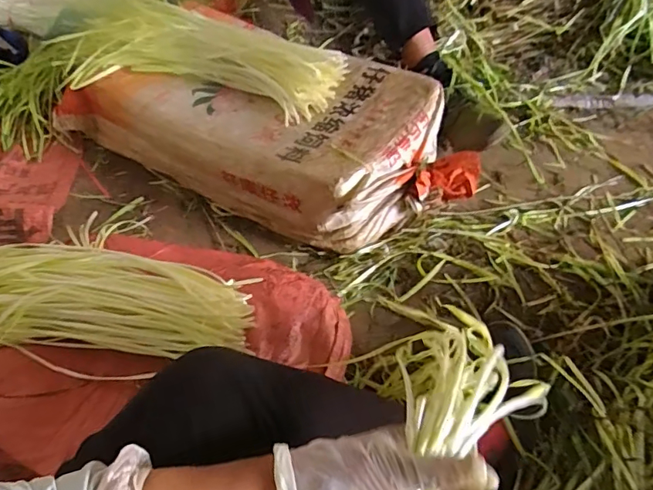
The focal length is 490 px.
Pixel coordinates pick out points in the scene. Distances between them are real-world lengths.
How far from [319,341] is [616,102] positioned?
0.831m

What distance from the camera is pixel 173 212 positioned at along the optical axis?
0.933m

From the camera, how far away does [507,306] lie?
795 mm

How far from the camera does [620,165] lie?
96.6 centimetres

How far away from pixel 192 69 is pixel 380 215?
18.31 inches

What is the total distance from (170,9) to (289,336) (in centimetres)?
71.2

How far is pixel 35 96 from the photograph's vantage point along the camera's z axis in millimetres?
1069

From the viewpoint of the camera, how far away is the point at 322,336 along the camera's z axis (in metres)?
0.643

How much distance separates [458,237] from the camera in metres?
0.880

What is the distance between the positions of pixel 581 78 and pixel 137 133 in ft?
2.983

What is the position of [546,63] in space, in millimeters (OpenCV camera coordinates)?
(451, -373, 1143)

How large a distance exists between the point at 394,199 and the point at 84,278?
0.507 m

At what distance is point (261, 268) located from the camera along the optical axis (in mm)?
697

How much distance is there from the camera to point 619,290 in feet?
2.607

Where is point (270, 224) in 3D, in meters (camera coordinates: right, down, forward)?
(-0.104, -0.034, 0.881)

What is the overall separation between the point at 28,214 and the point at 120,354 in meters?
0.469

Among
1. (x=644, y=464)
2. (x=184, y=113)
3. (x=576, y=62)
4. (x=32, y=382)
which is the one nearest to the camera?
(x=644, y=464)

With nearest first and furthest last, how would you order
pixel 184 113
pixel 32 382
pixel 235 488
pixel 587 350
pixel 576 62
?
pixel 235 488, pixel 32 382, pixel 587 350, pixel 184 113, pixel 576 62

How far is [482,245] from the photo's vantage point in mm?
869

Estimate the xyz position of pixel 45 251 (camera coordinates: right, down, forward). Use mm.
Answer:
(-408, 9, 660)

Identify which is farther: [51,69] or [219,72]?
[51,69]

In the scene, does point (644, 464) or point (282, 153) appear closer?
point (644, 464)
